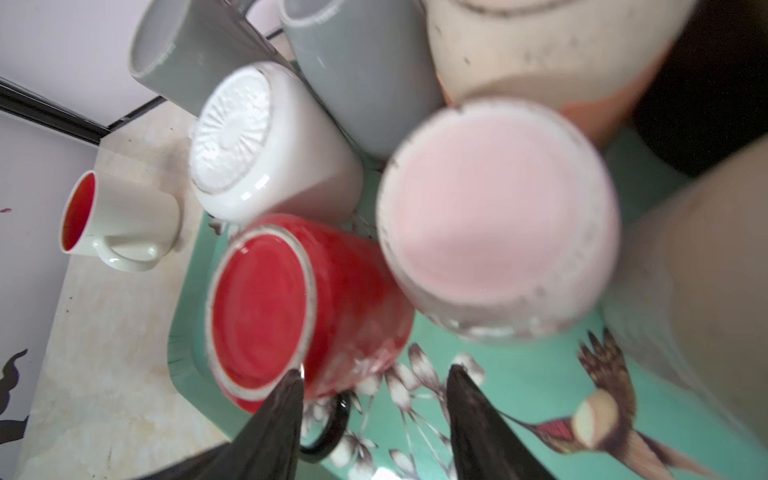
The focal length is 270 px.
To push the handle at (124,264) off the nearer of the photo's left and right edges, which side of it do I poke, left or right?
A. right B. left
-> A. right
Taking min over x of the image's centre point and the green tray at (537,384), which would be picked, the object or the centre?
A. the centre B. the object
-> A. the centre
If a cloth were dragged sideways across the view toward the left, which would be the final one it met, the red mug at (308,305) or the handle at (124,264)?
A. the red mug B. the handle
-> B. the handle
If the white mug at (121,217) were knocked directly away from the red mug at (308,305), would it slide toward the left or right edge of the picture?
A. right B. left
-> B. left
